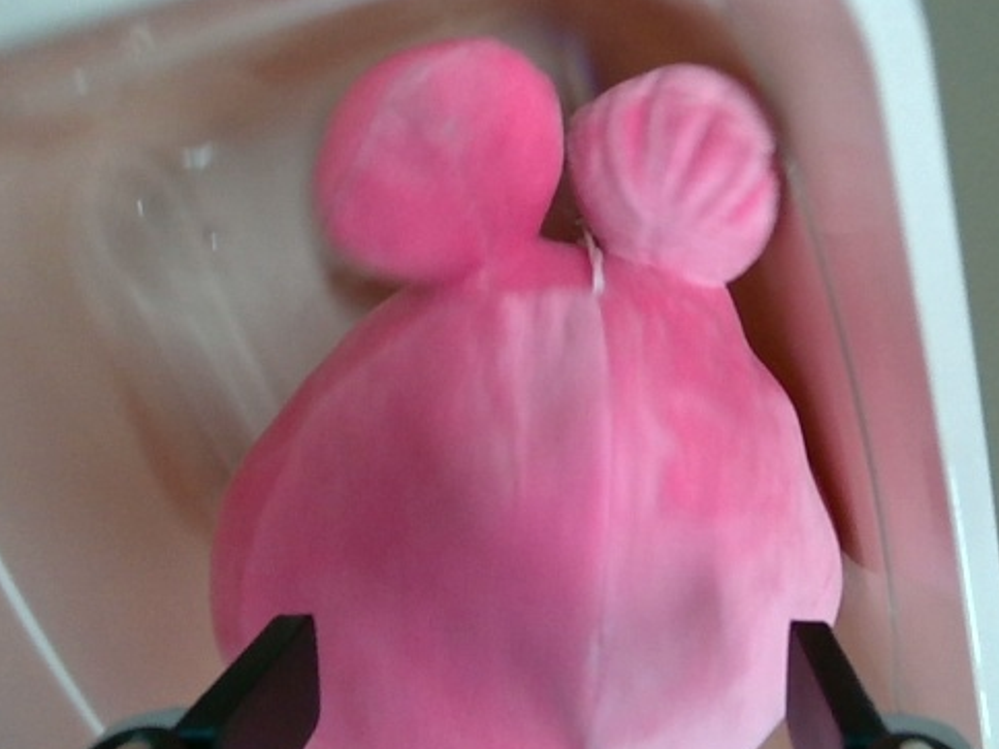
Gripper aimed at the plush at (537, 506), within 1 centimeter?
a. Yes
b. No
b
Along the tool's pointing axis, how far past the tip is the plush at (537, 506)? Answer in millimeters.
14 millimeters
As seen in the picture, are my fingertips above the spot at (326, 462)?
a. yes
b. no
b
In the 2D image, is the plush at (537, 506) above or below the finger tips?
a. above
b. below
a
